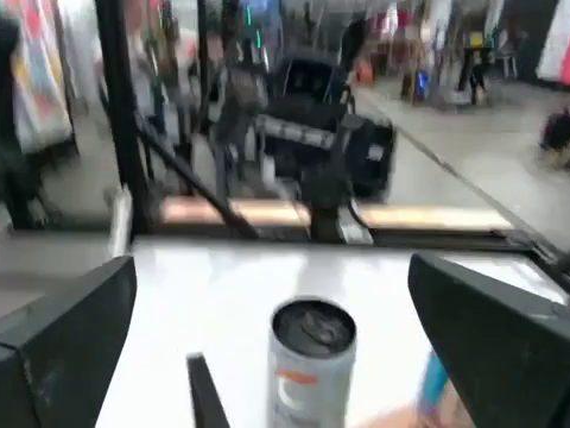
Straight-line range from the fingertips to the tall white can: 15 cm.
